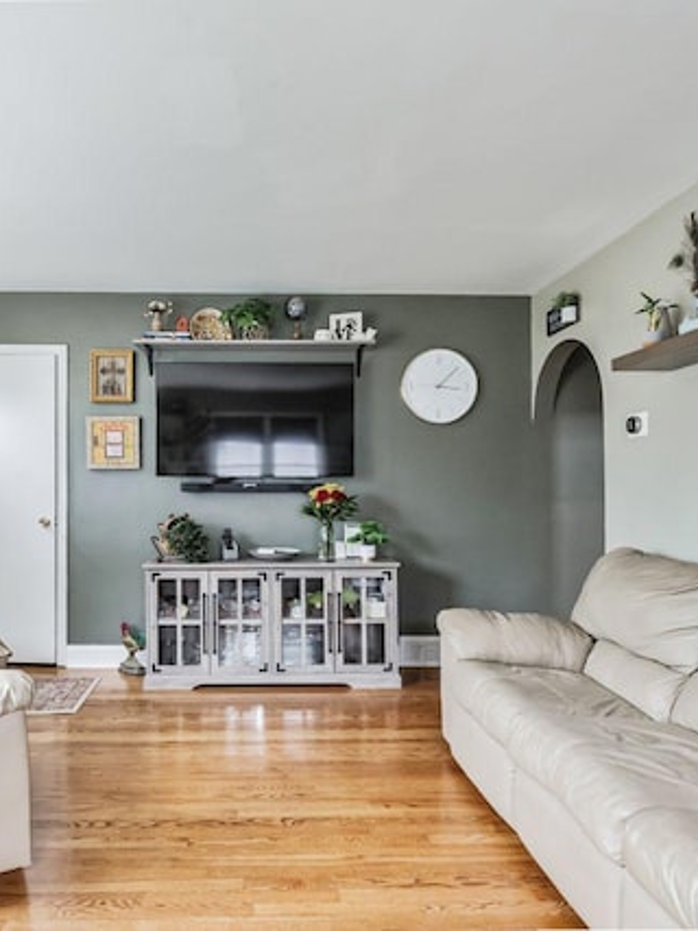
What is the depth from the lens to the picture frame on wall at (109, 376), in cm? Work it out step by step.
Edges: (112, 348), (112, 404)
True size across the view ≈ 36.2 cm
Size in the image = 404 - 348 = 56 px
Focal length ≈ 610 px
Distance = focal length * true size / size in the image = 610 * 36.2 / 56 = 394.3 cm
